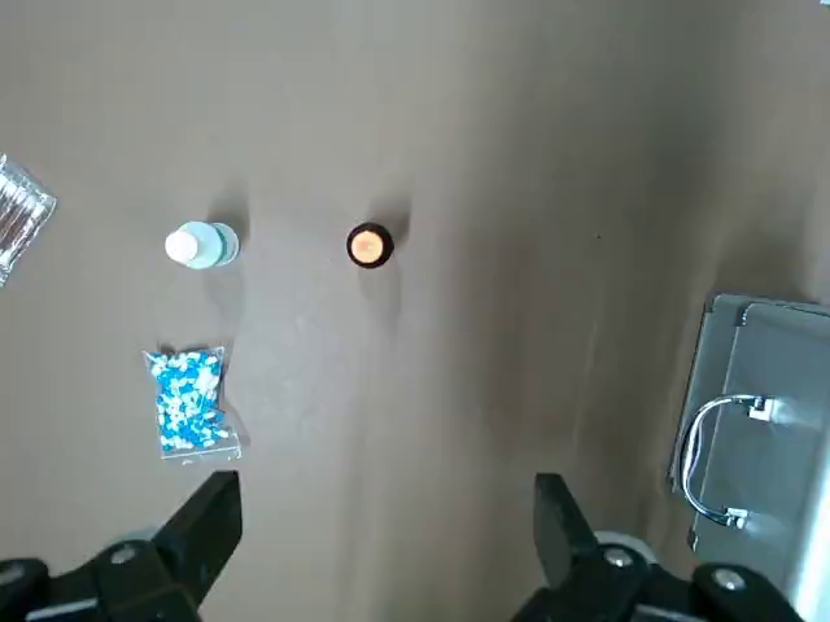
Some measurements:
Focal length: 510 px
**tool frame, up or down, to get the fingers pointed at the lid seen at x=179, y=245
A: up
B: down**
A

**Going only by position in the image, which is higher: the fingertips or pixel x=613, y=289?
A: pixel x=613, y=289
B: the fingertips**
A

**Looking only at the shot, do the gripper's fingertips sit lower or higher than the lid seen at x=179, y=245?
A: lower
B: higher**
A

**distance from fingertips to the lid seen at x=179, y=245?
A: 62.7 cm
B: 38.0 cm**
B

